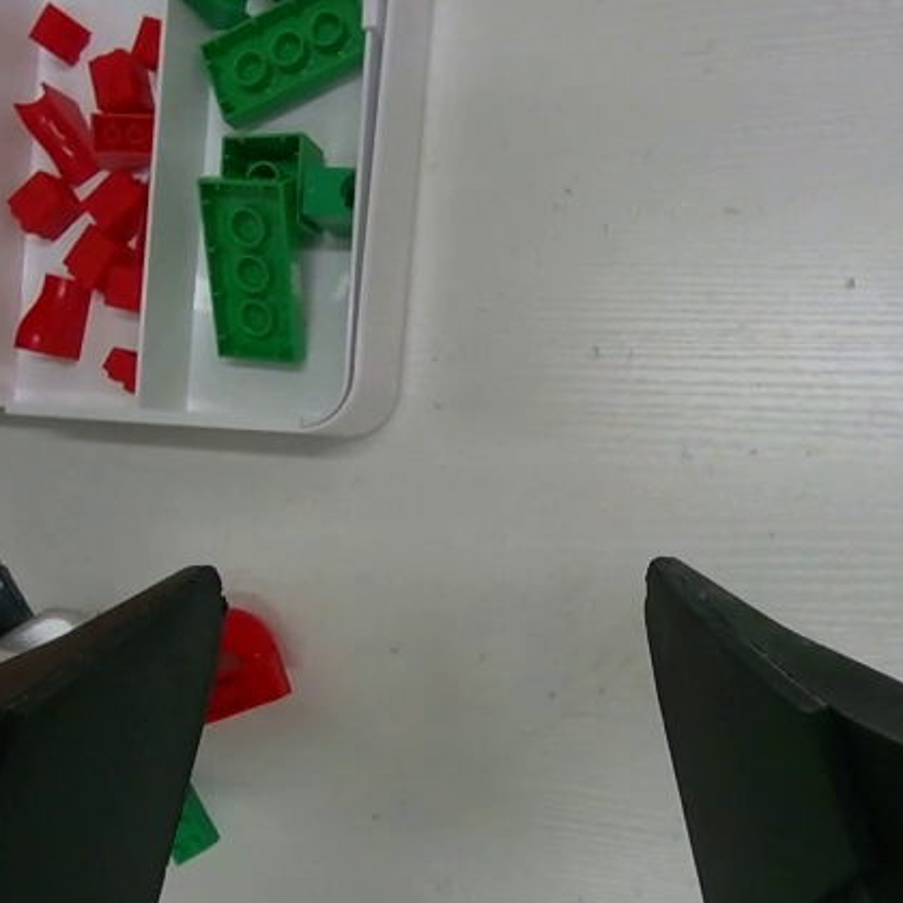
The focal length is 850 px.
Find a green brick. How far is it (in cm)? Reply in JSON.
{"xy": [289, 54], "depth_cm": 30.9}
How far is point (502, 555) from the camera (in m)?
0.305
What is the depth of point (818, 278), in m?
0.284
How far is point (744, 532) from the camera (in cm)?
28.8
